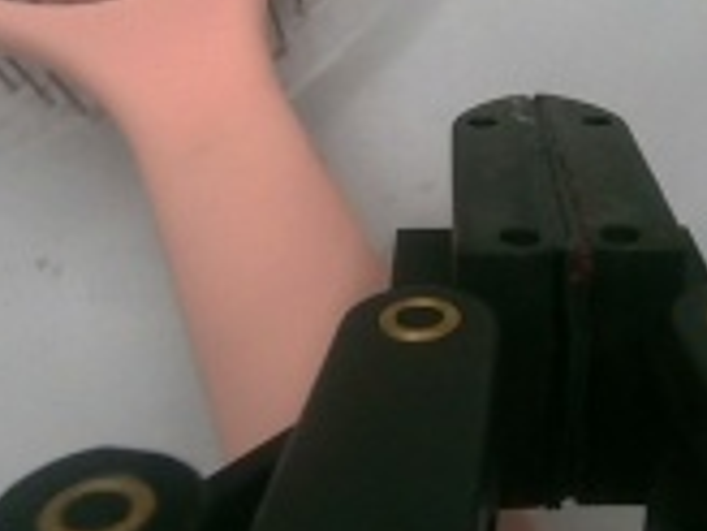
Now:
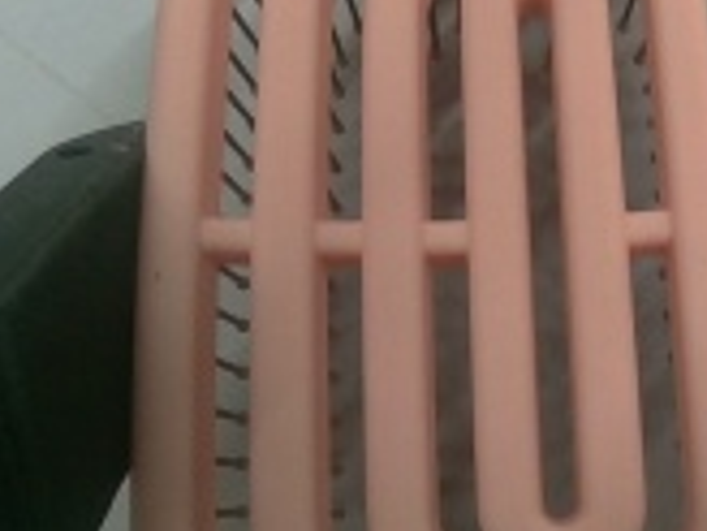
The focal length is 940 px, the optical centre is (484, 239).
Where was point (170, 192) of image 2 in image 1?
out of view
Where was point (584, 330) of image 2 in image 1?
out of view
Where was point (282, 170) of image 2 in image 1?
out of view
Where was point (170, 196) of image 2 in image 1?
out of view
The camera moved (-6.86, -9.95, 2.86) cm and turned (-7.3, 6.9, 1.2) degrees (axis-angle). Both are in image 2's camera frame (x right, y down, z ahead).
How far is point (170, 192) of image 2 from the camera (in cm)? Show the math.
In image 1: out of view, so can't triangulate
Depth ≈ 7.8 cm
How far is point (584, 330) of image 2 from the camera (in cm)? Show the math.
In image 1: out of view, so can't triangulate
Depth ≈ 7.6 cm
